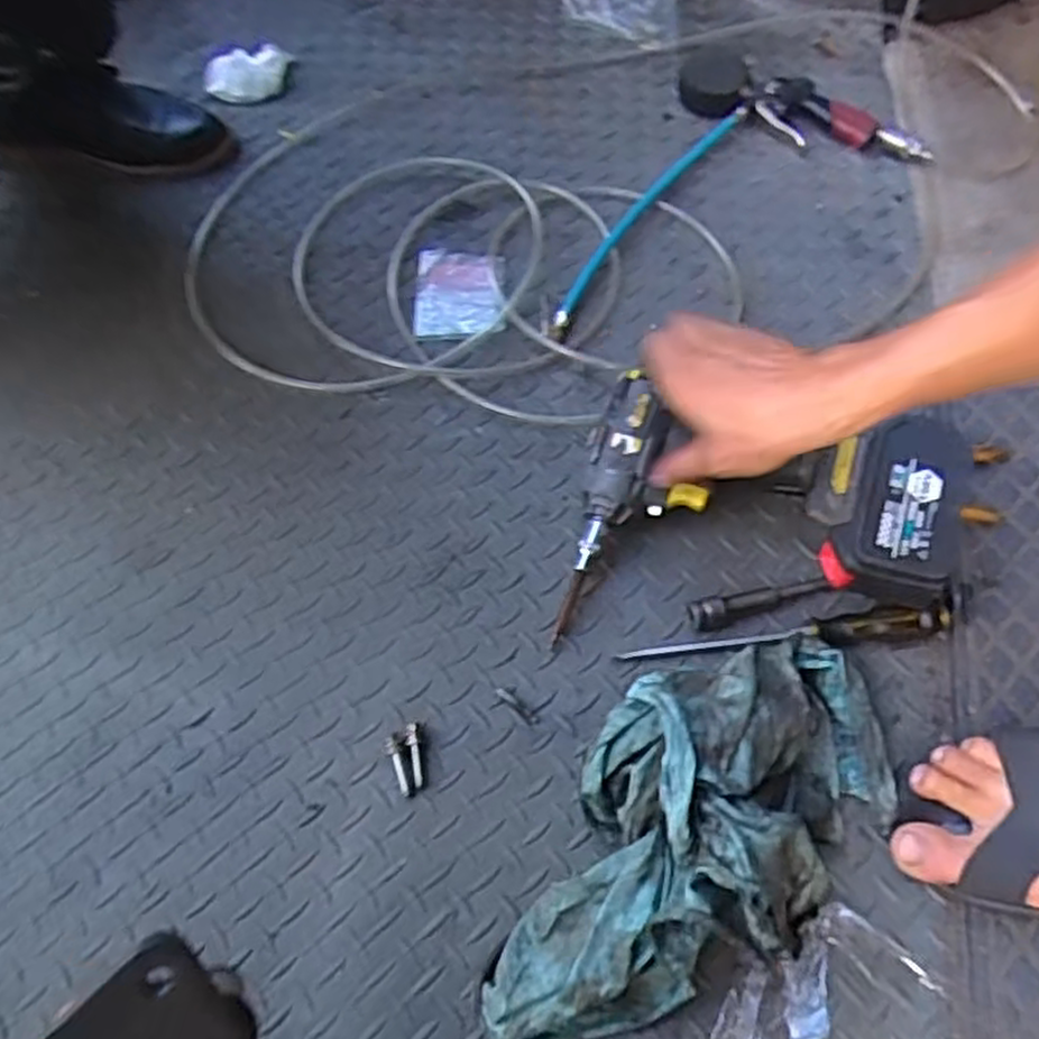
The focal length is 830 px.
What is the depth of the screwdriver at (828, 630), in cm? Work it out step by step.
Opposite edges: (620, 654), (950, 628)
Actual size across the view: about 24.4 cm
Apparent size = sqrt((950 - 620)^2 + (654 - 628)^2) = 331 px
Depth = focal length * actual size / apparent size = 830 * 24.4 / 331 = 61.2 cm
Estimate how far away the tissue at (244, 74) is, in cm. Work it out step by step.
Opposite edges: (204, 75), (294, 62)
Actual size across the view: about 10.0 cm
Apparent size = sqrt((294 - 204)^2 + (75 - 62)^2) = 91 px
Depth = focal length * actual size / apparent size = 830 * 10.0 / 91 = 91.2 cm
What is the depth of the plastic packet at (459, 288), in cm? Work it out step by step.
Opposite edges: (414, 298), (505, 298)
Actual size across the view: about 8.5 cm
Apparent size = 505 - 414 = 91 px
Depth = focal length * actual size / apparent size = 830 * 8.5 / 91 = 77.5 cm
